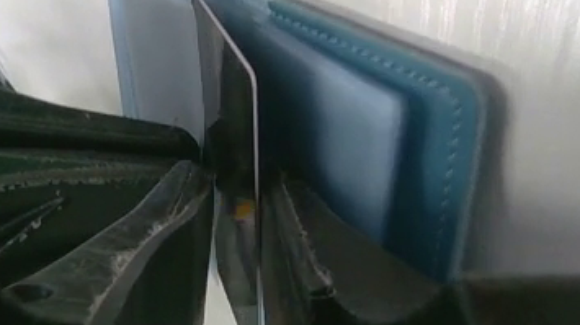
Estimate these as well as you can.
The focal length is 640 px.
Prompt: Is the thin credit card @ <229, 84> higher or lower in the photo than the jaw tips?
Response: Higher.

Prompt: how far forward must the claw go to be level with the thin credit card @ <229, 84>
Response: Approximately 1.7 centimeters.

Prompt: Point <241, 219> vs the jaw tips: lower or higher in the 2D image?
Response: Lower.

